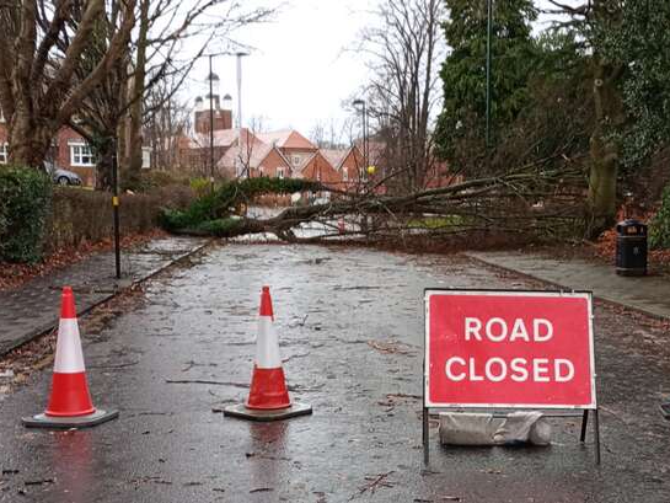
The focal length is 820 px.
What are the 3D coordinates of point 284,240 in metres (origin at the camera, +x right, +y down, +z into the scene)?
(-1.74, -0.38, 28.48)

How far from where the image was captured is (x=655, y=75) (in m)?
14.5

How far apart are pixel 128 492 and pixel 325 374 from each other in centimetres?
328

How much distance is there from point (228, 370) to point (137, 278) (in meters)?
7.98

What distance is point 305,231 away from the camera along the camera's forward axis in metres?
30.6

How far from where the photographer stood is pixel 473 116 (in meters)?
40.7

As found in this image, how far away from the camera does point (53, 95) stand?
744 inches

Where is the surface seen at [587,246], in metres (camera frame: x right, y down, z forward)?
(7.07, -0.14, 23.16)

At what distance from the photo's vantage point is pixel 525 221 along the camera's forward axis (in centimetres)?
2403

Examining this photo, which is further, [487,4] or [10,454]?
[487,4]

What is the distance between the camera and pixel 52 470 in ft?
16.3

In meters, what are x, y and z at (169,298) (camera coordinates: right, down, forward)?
(-2.73, 0.77, 13.53)

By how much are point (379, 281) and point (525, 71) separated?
38.1 ft

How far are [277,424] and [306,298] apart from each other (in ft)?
24.8

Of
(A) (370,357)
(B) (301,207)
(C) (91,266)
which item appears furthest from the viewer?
(B) (301,207)

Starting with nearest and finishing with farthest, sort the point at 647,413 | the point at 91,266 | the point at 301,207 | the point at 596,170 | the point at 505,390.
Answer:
the point at 505,390 < the point at 647,413 < the point at 91,266 < the point at 596,170 < the point at 301,207

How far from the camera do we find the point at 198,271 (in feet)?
61.2

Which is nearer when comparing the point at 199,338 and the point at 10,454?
the point at 10,454

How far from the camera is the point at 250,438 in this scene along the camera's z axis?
5.62m

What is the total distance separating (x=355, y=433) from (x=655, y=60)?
1131 centimetres

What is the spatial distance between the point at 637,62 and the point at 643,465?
485 inches

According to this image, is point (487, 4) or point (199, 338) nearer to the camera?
point (199, 338)

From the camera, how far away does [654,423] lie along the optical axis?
6.05 m
